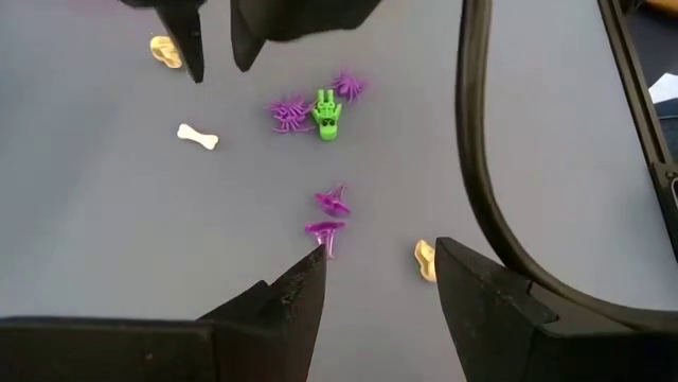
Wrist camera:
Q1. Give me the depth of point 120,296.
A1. 17.9 centimeters

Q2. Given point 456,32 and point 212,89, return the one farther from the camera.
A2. point 456,32

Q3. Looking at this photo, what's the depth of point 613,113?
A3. 26.7 centimeters

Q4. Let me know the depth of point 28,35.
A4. 23.1 centimeters

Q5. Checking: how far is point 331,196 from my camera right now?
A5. 21.0 centimeters

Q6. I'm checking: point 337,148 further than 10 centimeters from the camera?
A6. yes

